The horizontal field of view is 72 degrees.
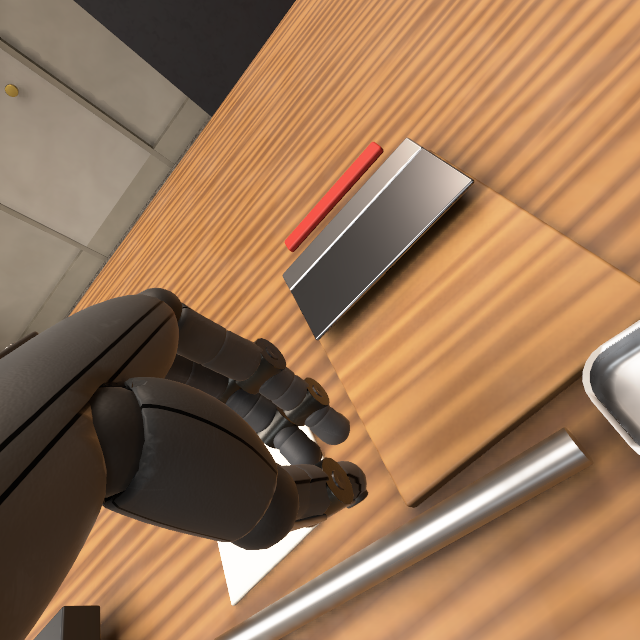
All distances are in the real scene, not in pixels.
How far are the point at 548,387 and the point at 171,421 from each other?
0.17m

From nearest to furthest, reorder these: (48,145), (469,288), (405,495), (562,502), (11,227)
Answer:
(562,502)
(405,495)
(469,288)
(48,145)
(11,227)

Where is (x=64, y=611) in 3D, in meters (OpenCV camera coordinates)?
(-0.180, 0.206, 0.313)

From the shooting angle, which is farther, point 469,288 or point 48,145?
point 48,145

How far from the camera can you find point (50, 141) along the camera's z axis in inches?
121.12

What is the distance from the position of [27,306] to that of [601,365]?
4.39 meters

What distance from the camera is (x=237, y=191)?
50.6 cm

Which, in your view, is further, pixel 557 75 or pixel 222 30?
pixel 222 30

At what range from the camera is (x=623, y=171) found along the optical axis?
21.2cm

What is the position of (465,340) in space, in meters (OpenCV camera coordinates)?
(0.073, 0.010, 0.223)

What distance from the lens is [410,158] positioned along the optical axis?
0.28 meters

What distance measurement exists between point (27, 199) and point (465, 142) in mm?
3754

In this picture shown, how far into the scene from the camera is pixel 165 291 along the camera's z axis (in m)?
0.12

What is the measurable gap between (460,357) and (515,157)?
0.13 meters

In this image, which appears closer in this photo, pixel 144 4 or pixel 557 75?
pixel 557 75

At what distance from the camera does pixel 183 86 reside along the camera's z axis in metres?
2.38

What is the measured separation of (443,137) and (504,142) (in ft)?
0.17

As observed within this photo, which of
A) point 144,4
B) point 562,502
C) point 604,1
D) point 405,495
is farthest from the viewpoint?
point 144,4

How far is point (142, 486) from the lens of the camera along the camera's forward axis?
74 mm

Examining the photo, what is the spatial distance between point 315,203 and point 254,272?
83 mm

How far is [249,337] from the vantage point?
14.54 inches

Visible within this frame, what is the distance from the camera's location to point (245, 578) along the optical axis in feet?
0.86

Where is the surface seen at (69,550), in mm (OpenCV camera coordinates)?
(-34, 32, 61)
